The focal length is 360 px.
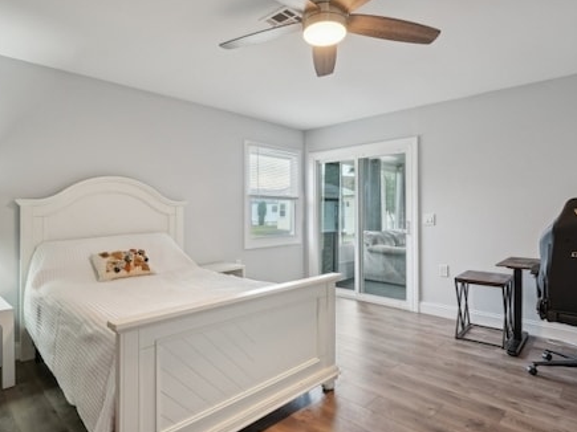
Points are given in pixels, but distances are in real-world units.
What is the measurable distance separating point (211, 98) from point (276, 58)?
1203 mm

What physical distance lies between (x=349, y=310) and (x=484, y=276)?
149 centimetres

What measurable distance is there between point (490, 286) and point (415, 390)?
159 cm

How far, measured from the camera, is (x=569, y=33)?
2611 mm

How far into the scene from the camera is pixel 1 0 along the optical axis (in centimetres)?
200

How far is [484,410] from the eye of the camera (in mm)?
2236

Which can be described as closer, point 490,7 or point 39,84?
point 490,7

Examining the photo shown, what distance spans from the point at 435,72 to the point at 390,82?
399 millimetres

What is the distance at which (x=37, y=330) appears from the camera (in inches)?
92.5

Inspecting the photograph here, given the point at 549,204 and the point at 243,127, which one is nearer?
the point at 549,204

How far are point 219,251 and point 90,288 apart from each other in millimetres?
1904

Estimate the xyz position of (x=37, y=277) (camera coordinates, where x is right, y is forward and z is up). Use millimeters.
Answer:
(-1857, 2565, -454)

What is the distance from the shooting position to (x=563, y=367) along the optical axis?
9.43 ft

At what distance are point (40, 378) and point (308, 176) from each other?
391cm

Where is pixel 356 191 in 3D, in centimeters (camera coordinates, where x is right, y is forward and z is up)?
(88, 488, 33)

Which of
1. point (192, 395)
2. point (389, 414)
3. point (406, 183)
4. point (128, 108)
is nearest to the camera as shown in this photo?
point (192, 395)

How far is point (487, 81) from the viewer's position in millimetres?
3510

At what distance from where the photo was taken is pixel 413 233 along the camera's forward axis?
4325 millimetres

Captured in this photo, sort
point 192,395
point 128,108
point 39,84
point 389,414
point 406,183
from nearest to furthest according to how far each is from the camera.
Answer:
1. point 192,395
2. point 389,414
3. point 39,84
4. point 128,108
5. point 406,183

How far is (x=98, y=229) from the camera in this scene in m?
3.17

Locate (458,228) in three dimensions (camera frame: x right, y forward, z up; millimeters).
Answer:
(1812, 4033, -133)

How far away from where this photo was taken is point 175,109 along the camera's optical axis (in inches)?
150

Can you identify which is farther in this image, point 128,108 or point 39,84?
point 128,108
